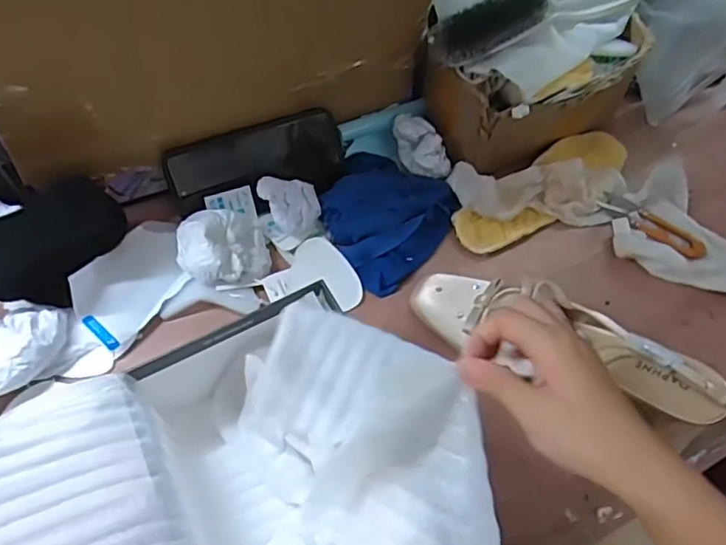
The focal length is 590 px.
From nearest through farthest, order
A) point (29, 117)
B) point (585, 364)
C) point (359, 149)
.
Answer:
point (585, 364), point (29, 117), point (359, 149)

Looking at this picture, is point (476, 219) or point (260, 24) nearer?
point (260, 24)

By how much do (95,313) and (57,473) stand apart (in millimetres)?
174

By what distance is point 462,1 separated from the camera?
1.644 ft

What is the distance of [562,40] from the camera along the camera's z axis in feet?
1.73

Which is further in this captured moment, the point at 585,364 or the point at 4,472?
the point at 4,472

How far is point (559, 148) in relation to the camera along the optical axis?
0.63m

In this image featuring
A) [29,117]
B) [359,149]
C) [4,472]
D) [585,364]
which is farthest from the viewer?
[359,149]

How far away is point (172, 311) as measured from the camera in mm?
525

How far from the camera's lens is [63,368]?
50.1 centimetres

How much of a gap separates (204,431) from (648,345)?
1.108 ft

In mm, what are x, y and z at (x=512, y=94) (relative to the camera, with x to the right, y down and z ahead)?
(135, -160, 526)

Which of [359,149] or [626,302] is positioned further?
[359,149]

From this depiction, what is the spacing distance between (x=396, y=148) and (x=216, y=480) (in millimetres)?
361

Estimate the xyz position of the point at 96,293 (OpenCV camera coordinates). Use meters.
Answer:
(-0.228, 0.018, 0.505)

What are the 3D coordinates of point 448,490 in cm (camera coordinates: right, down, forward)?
(4.9, 12.4, 33.2)

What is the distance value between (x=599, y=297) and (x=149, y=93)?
434mm

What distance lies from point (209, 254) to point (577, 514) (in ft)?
1.18

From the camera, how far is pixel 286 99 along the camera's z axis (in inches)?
21.38

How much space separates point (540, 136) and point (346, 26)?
22.0 cm

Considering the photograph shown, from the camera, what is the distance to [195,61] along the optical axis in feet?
1.63

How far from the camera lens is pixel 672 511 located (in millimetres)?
286

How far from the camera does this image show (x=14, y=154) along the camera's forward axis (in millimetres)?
493
